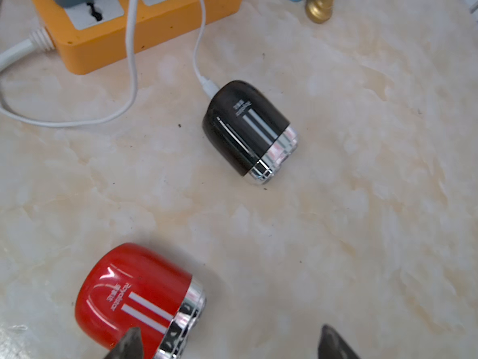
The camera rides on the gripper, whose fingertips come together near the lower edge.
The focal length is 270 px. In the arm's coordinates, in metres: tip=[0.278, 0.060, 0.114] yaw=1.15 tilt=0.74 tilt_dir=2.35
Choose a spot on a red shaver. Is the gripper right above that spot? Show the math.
Red shaver: at (137, 298)
Going straight down, the gripper lands at: (193, 308)
Gap right in the image ~ -0.033 m
Gap up in the image ~ 0.006 m
Image right, in the arm's axes = (cos(yaw), sin(yaw)) = (cos(1.15), sin(1.15)) = (0.408, 0.913)
Image up, in the arm's axes = (-sin(yaw), cos(yaw)) = (-0.913, 0.408)
Move = gap right * image right + gap up * image up = -0.033 * (0.408, 0.913) + 0.006 * (-0.913, 0.408) = (-0.019, -0.028) m
Goal = tip + move = (0.278, 0.060) + (-0.019, -0.028) = (0.259, 0.032) m
Distance to move = sqrt((-0.019)**2 + (-0.028)**2) = 0.034 m
Lined up (within 0.02 m)? 0.034 >= 0.02, so no
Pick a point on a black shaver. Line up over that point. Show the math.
Black shaver: at (244, 127)
Going straight down, the gripper lands at: (193, 308)
Gap right in the image ~ 0.032 m
Gap up in the image ~ 0.113 m
Image right, in the arm's axes = (cos(yaw), sin(yaw)) = (cos(1.15), sin(1.15)) = (0.408, 0.913)
Image up, in the arm's axes = (-sin(yaw), cos(yaw)) = (-0.913, 0.408)
Move = gap right * image right + gap up * image up = 0.032 * (0.408, 0.913) + 0.113 * (-0.913, 0.408) = (-0.090, 0.075) m
Goal = tip + move = (0.278, 0.060) + (-0.090, 0.075) = (0.188, 0.135) m
Distance to move = sqrt((-0.090)**2 + 0.075**2) = 0.117 m
Lined up already (within 0.02 m)? 0.117 >= 0.02, so no
